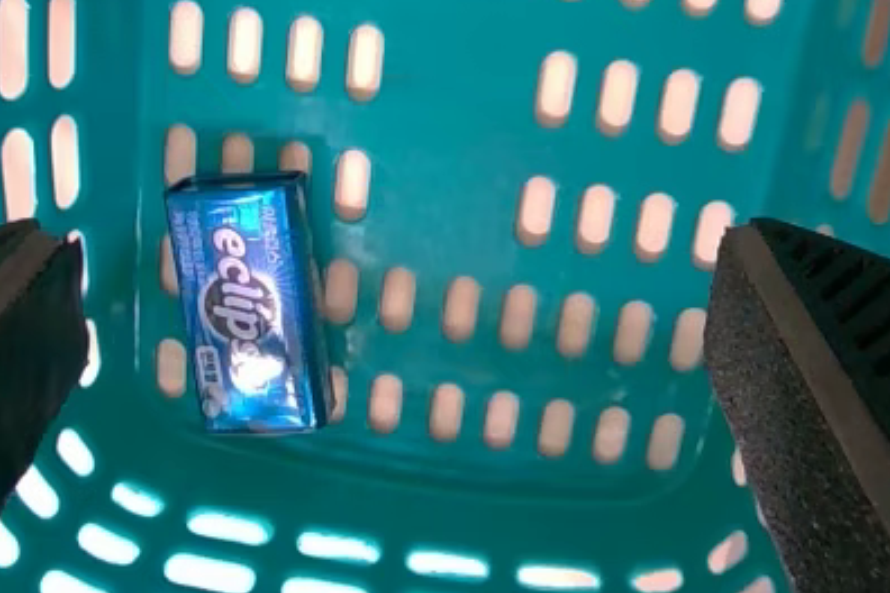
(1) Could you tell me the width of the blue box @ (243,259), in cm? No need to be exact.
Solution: 4
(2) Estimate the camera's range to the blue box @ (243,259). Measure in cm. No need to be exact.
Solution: 25
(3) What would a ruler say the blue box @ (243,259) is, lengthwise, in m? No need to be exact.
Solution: 0.08
